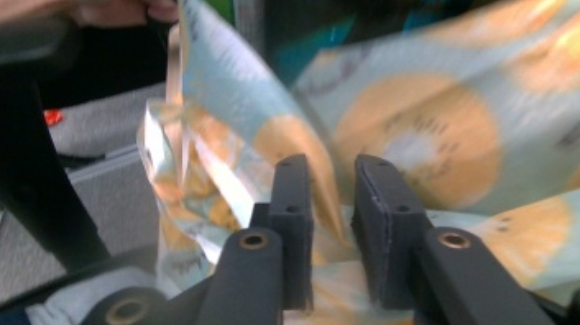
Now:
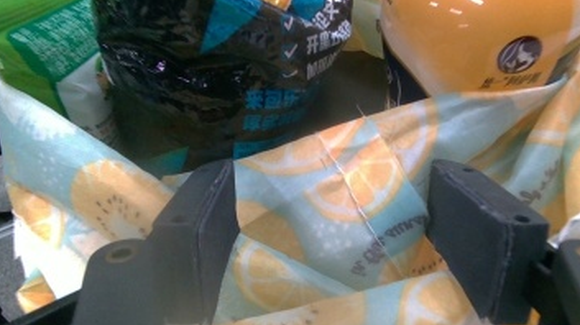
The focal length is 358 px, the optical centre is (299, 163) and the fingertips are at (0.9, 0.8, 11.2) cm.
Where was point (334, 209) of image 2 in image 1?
[533, 81]
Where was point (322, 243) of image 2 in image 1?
[519, 120]
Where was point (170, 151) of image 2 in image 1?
[334, 22]
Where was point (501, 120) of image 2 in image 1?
out of view
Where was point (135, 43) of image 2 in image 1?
out of view
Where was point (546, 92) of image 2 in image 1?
out of view
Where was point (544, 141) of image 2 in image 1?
out of view
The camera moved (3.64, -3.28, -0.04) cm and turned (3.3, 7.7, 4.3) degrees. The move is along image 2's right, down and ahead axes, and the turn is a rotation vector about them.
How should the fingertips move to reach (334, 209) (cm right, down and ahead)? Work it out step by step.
Same point in image 1: (533, 81)
Lens distortion: small
Corrected for the turn = (533, 81) rotated by (-3.3, -7.7, -4.3) degrees = (462, 93)
Shift in x = 462 − 334 = 128 px
Pixels from centre = 462 − 299 = 163 px
Depth = (focal length × move right − pixels from centre × move ahead) ÷ shift = (358 × 3.64 − 163 × (-0.04)) ÷ 128 = (1303.12 − (-6.52)) ÷ 128 = 1309.64 ÷ 128 = 10.2 cm
Right of the camera = (x − centre x) × depth ÷ focal length = (334 − 299) × 10.2 ÷ 358 = 1.0 cm
Down from the camera = (y − centre y) × depth ÷ focal length = (209 − 163) × 10.2 ÷ 358 = 1.3 cm
Offset = (right, down, depth) − fingertips = (1.0, 1.3, 10.2) − (0.9, 0.8, 11.2) = (0.1, 0.5, -1.0) cm
Between the fingers? yes
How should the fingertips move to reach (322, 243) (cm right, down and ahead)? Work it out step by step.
Same point in image 1: (519, 120)
Lens distortion: small
Corrected for the turn = (519, 120) rotated by (-3.3, -7.7, -4.3) degrees = (454, 130)
Shift in x = 454 − 322 = 132 px
Pixels from centre = 454 − 299 = 155 px
Depth = (focal length × move right − pixels from centre × move ahead) ÷ shift = (358 × 3.64 − 155 × (-0.04)) ÷ 132 = (1303.12 − (-6.2)) ÷ 132 = 1309.32 ÷ 132 = 9.9 cm
Right of the camera = (x − centre x) × depth ÷ focal length = (322 − 299) × 9.9 ÷ 358 = 0.6 cm
Down from the camera = (y − centre y) × depth ÷ focal length = (243 − 163) × 9.9 ÷ 358 = 2.2 cm
Offset = (right, down, depth) − fingertips = (0.6, 2.2, 9.9) − (0.9, 0.8, 11.2) = (-0.3, 1.4, -1.3) cm
Between the fingers? yes
